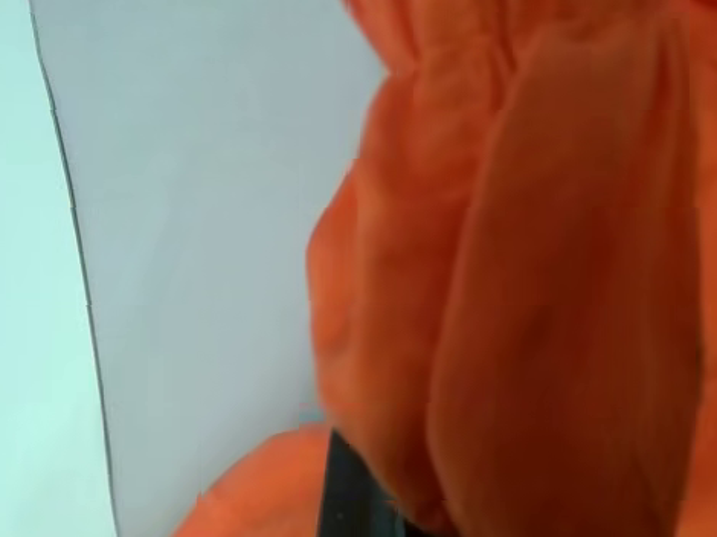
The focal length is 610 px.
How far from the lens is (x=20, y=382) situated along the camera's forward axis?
33.1 centimetres

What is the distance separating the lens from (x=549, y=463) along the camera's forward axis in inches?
2.64

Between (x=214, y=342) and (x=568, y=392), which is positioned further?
(x=214, y=342)

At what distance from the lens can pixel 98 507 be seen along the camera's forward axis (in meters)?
0.295

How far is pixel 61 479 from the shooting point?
311 mm

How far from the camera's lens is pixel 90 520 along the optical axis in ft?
0.973

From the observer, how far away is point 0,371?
1.112ft

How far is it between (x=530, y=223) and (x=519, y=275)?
0.033 feet

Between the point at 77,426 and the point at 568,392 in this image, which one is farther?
the point at 77,426

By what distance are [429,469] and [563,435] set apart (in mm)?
16

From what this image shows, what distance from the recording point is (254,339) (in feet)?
0.872

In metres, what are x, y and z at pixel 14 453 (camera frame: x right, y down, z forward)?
(-0.183, 0.099, 0.328)

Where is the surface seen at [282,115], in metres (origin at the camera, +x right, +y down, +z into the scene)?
(-0.033, -0.068, 0.269)

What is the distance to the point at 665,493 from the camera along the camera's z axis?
2.86 inches

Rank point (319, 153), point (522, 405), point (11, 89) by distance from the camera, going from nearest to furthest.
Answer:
point (522, 405), point (319, 153), point (11, 89)

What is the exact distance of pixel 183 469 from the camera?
0.895 ft

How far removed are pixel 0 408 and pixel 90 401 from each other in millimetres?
70

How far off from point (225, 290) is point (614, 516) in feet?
0.750

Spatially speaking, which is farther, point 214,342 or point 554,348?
point 214,342

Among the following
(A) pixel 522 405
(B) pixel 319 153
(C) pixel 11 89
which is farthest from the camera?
(C) pixel 11 89

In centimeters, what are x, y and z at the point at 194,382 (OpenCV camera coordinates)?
(-7.4, 5.1, 27.7)

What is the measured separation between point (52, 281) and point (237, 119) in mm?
140
